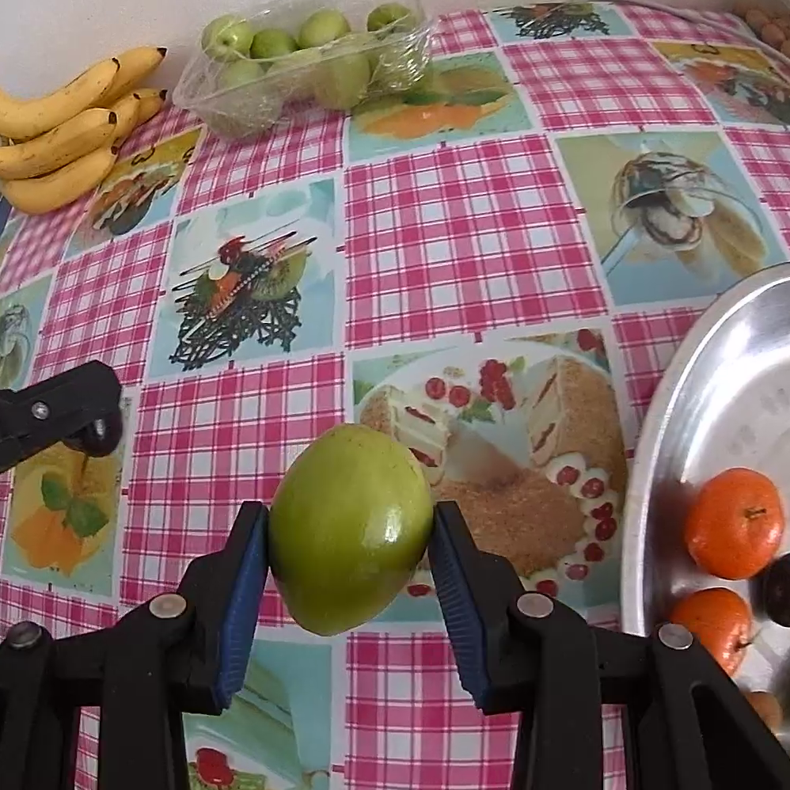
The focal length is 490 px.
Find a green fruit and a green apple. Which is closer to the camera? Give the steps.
Green fruit: at (353, 512), depth: about 10.2 cm
Green apple: at (229, 33), depth: about 28.8 cm
Comparison: 10.2 < 28.8
Closer to the camera: green fruit
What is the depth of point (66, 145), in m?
0.329
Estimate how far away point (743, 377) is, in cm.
15.2
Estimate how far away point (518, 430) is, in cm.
18.4
